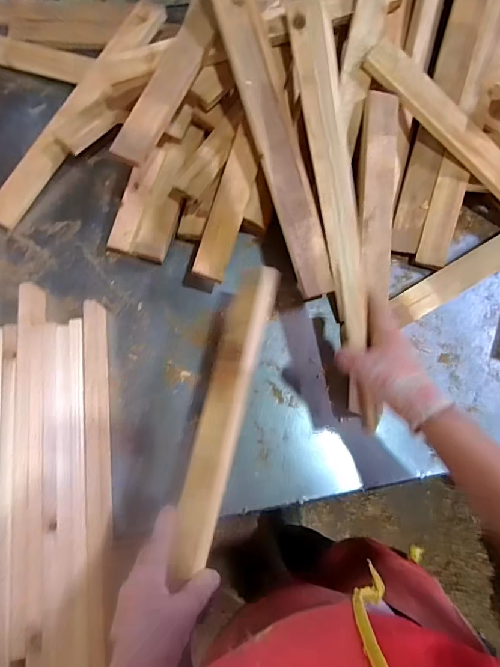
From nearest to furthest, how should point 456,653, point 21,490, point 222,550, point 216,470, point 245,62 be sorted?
point 456,653 → point 216,470 → point 21,490 → point 245,62 → point 222,550

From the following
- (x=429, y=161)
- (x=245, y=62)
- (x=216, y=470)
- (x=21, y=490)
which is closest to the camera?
(x=216, y=470)

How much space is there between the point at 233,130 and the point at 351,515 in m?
1.223

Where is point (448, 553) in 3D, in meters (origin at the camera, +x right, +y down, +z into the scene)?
(0.666, 0.740, 1.283)

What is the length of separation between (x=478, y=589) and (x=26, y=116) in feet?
5.843

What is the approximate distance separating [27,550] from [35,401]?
195 millimetres

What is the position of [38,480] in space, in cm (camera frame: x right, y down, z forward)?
(-29.0, 20.2, 52.4)

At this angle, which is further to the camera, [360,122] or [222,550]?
[222,550]

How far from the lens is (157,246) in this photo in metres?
0.639

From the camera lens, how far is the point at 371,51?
0.603 m

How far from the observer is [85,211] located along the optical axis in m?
0.690

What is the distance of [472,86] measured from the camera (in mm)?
655

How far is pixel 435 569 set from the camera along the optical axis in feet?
4.149

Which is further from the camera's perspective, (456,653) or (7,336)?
(7,336)

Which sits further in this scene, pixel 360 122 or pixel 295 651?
pixel 360 122

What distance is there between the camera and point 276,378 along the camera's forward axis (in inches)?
24.27

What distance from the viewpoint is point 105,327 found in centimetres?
62.9

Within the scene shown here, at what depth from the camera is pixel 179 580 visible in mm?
417

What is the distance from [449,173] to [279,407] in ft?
1.638

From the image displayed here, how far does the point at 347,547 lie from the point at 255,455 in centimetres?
27.3

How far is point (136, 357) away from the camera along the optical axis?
2.052ft

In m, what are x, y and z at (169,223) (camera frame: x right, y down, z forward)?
(-0.135, -0.185, 0.644)

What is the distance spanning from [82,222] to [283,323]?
402mm
